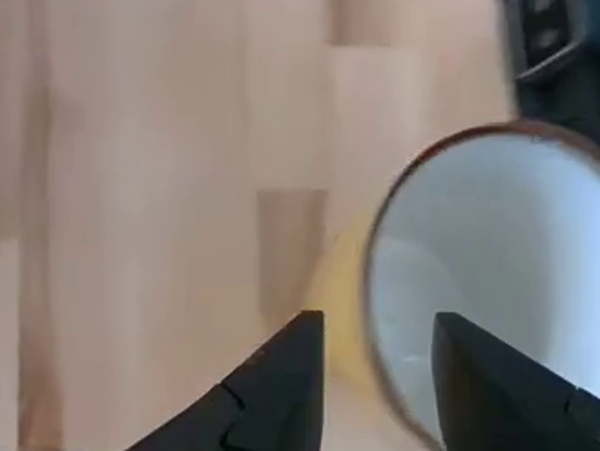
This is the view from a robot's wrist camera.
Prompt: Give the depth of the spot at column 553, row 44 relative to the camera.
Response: roughly 27.9 centimeters

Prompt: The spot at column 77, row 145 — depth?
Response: roughly 25.7 centimeters

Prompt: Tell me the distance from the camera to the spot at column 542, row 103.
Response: roughly 29.8 centimeters

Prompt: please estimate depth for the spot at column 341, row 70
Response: roughly 29.0 centimeters

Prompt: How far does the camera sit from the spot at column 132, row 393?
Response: roughly 24.0 centimeters

